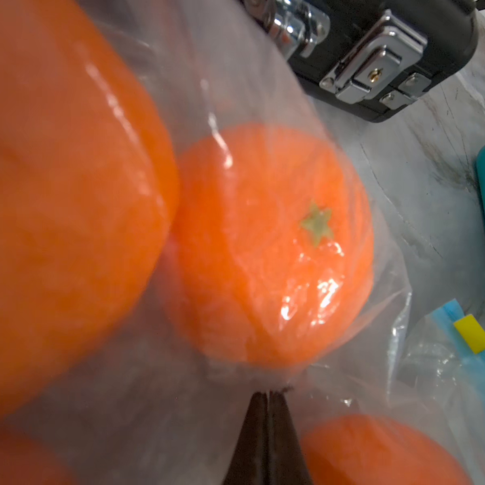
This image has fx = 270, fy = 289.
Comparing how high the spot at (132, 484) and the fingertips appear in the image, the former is lower.
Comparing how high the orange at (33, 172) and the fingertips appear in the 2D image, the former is higher.
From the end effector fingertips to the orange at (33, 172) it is 9.0 cm.
